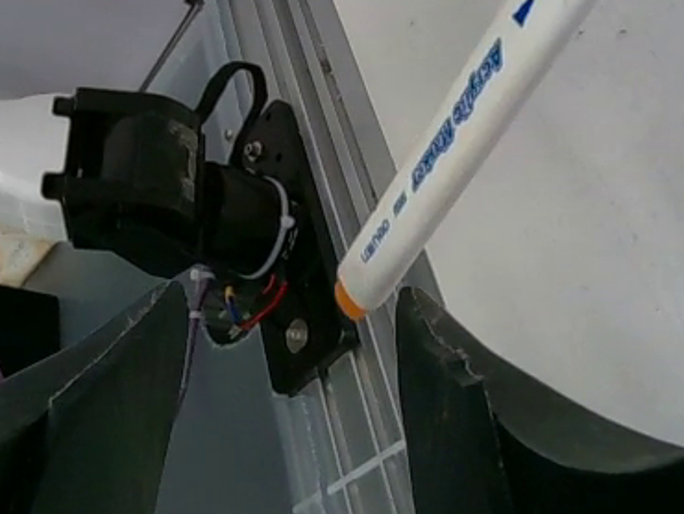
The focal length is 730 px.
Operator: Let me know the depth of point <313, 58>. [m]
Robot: About 0.508 m.
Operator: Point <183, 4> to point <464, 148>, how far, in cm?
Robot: About 60.9 cm.
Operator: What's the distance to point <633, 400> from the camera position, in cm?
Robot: About 26.8 cm.
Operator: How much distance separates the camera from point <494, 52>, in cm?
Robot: About 11.5 cm.
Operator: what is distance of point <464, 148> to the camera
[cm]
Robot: About 12.5 cm.
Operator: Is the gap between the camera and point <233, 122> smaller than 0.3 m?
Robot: No.
